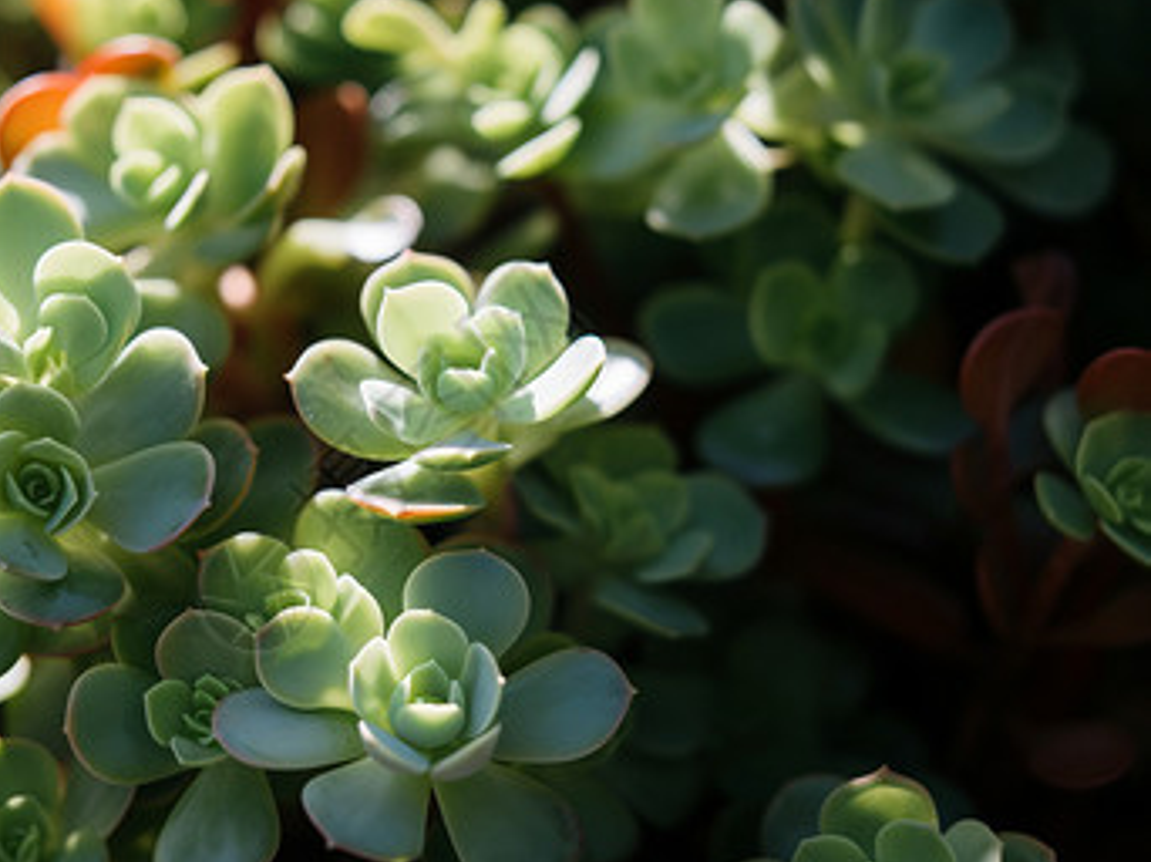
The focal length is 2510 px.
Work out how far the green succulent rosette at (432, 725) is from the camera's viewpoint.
13.3 inches
